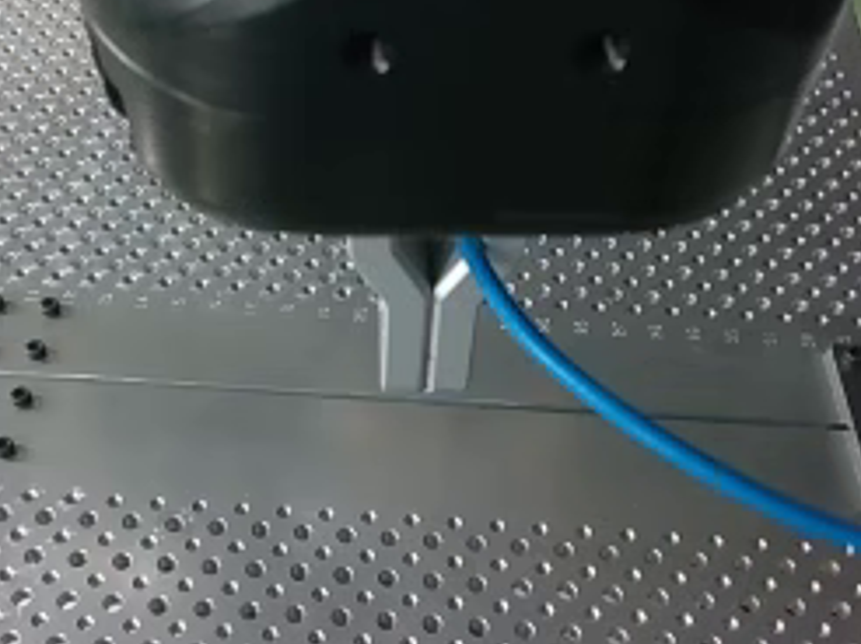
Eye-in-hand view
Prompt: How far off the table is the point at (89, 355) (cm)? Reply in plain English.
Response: The point at (89, 355) is 0.0 centimeters above the table.

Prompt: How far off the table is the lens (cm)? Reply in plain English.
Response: The lens's height over the table is 43.8 centimeters.

